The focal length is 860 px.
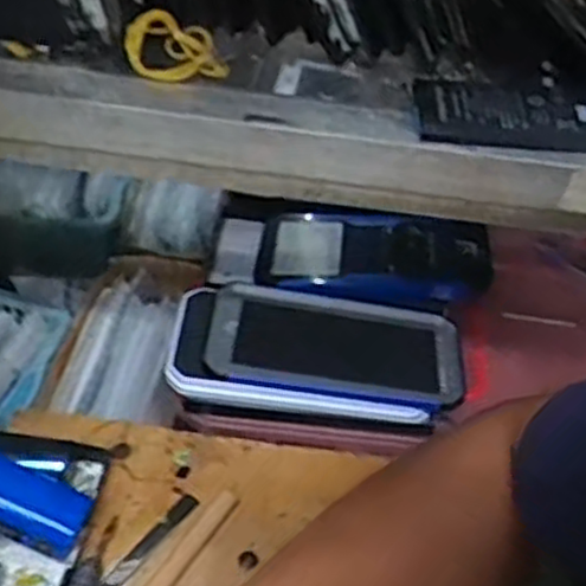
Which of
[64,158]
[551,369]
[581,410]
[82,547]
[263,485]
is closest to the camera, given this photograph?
[581,410]

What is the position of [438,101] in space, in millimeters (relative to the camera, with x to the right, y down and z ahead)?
(66, -86, 393)

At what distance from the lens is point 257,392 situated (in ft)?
1.83

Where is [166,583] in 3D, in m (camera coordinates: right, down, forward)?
(-0.069, 0.159, 0.464)

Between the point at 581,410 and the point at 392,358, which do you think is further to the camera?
the point at 392,358

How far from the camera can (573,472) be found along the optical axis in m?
0.38

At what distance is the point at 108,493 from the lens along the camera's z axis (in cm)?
50.5

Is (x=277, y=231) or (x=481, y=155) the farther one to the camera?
(x=277, y=231)

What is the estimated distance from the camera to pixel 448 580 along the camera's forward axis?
376mm

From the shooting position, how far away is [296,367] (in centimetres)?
57.7

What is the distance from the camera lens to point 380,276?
627mm

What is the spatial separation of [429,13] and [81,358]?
0.41 meters

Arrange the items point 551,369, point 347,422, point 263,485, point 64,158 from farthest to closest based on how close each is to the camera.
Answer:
point 551,369
point 347,422
point 263,485
point 64,158

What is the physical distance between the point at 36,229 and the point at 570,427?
1.915ft

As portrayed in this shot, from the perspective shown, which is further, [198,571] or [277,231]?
[277,231]

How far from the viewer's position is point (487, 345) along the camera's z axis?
2.078 ft

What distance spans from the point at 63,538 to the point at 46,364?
0.856 ft

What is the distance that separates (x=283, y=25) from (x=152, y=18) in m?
0.06

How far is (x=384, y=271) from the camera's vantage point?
62.7cm

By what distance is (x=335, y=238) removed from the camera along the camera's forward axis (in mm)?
635

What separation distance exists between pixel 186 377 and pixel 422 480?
21.0cm

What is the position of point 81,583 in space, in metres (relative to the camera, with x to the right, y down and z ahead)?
(-0.114, 0.156, 0.457)

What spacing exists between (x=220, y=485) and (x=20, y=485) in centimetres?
11.5
